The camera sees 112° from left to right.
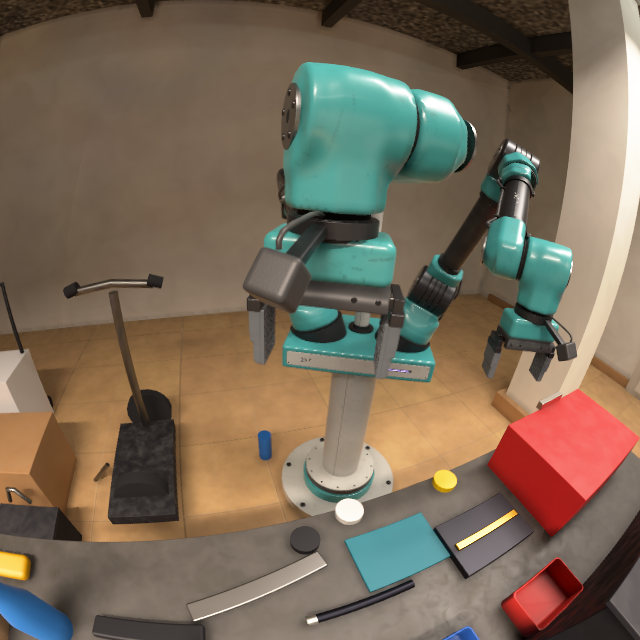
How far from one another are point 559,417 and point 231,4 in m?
3.453

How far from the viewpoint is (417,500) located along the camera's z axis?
0.562 meters

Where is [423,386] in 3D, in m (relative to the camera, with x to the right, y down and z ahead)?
(0.736, 0.473, 2.214)

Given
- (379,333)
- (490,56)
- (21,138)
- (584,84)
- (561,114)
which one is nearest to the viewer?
(379,333)

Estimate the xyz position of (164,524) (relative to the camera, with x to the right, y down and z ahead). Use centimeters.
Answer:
(-67.9, 89.3, 112.1)

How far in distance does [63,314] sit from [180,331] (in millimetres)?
1284

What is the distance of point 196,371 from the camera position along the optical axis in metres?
2.189

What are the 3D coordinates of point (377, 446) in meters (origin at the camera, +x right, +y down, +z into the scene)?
(0.316, 0.695, 1.686)

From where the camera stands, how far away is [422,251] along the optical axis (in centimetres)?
356.6

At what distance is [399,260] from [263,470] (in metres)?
2.726

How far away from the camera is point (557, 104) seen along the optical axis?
240.9 centimetres

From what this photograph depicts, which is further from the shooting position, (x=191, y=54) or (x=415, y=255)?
(x=415, y=255)

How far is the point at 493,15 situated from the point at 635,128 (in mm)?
1602

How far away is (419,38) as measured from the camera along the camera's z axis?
7.864 feet

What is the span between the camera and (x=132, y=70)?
1.829 meters

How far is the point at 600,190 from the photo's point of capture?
45.19 inches

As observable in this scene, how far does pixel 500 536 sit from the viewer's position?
44.9cm

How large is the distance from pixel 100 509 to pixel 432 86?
433.5 cm

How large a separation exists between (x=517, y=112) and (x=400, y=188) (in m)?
2.033

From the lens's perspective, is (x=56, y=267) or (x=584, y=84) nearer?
(x=584, y=84)

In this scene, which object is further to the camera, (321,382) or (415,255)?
(415,255)

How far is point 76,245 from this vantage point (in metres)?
2.298

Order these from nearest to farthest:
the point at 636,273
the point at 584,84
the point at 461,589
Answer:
the point at 461,589
the point at 584,84
the point at 636,273
